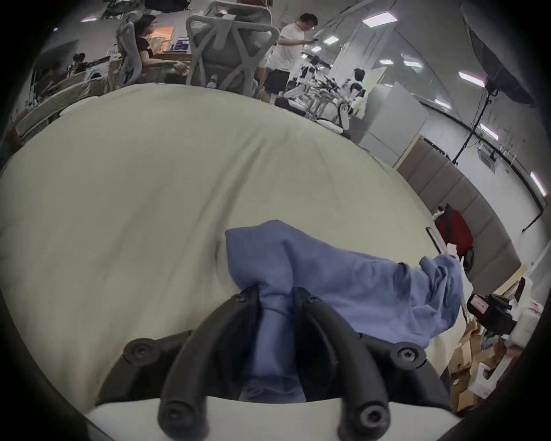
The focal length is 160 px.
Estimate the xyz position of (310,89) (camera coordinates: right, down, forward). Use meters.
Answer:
(0.709, -2.731, 2.629)

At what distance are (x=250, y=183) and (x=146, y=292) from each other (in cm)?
16.4

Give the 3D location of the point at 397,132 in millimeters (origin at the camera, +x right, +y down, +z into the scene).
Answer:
(2297, -1666, 2226)

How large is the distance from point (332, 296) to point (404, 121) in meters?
3.55

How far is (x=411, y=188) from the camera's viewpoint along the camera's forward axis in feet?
2.75

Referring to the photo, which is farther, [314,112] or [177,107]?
[314,112]

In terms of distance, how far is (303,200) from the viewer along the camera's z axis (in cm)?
22.0

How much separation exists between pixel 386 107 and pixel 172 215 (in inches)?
132.92

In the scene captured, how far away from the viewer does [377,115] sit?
2140 millimetres

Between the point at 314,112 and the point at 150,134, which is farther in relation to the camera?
the point at 314,112

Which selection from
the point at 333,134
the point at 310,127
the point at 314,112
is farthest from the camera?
the point at 314,112

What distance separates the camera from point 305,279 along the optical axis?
0.385ft

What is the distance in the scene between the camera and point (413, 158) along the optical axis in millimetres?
858

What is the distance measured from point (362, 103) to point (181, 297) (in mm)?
3886

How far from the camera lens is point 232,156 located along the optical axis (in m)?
0.23

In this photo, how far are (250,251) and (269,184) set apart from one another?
0.12 metres

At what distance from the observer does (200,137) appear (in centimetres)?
23.9

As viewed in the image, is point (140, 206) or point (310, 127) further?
point (310, 127)

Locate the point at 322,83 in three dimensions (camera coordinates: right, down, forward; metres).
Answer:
(0.839, -2.483, 2.185)

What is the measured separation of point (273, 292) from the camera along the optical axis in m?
0.10

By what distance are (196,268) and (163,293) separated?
0.103 ft

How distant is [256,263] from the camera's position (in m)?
0.11

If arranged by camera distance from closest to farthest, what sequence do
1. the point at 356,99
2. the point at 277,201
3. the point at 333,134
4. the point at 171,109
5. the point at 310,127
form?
the point at 277,201 → the point at 171,109 → the point at 310,127 → the point at 333,134 → the point at 356,99
